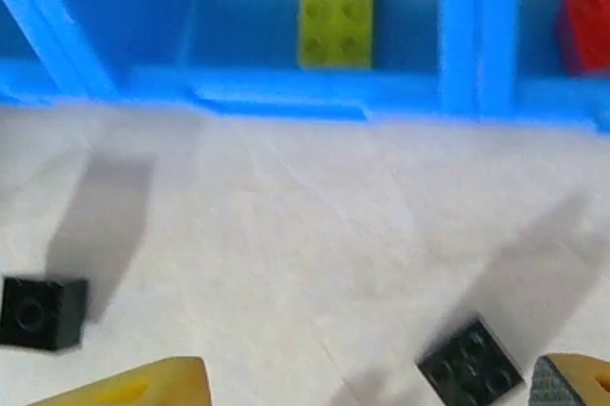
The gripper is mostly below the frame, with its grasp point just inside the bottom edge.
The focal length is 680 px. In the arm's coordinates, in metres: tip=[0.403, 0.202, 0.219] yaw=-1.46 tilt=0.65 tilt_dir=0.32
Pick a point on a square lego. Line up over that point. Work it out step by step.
Square lego: at (43, 312)
Going straight down, the gripper lands at: (443, 303)
Offset right in the picture ≈ -0.176 m
Offset up in the picture ≈ -0.004 m
Picture right, in the arm's axes = (cos(yaw), sin(yaw)) = (cos(-1.46), sin(-1.46)) = (0.111, -0.994)
Picture up, in the arm's axes = (-sin(yaw), cos(yaw)) = (0.994, 0.111)
Move = offset right * picture right + offset up * picture up = -0.176 * (0.111, -0.994) + (-0.004) * (0.994, 0.111) = (-0.024, 0.174) m
Goal = tip + move = (0.403, 0.202) + (-0.024, 0.174) = (0.379, 0.376) m
Distance to move = sqrt((-0.024)^2 + 0.174^2) = 0.176 m
Lined up before moving (within 0.02 m)? 0.176 >= 0.02, so no
